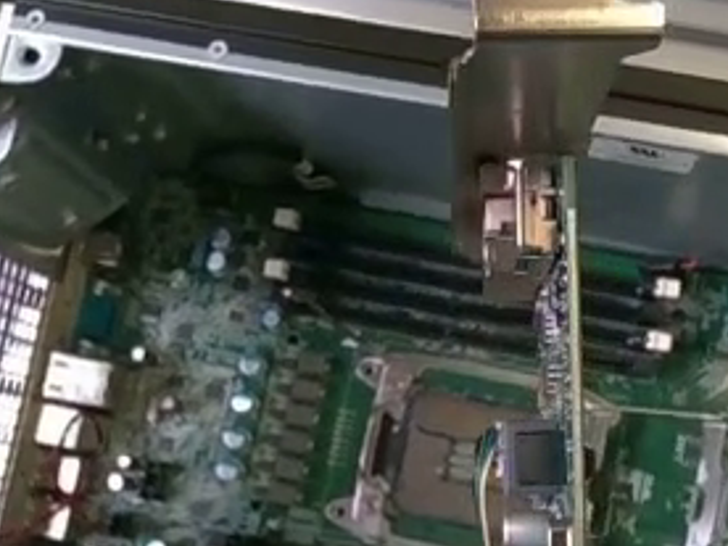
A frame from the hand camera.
[INFO] measured depth of the point at column 373, row 352: 40.7 centimetres
[INFO] further back: the point at column 534, row 367 or the point at column 96, row 138: the point at column 534, row 367
[INFO] the point at column 336, row 383 range from camera: 40.6 centimetres
[INFO] the point at column 684, row 489 distance from viewpoint: 38.0 centimetres
[INFO] the point at column 138, row 280 z distance from camera: 42.7 centimetres
[INFO] depth of the point at column 112, row 520: 39.1 centimetres
[INFO] the point at column 684, row 489 / the point at column 336, row 383 distance: 14.0 centimetres
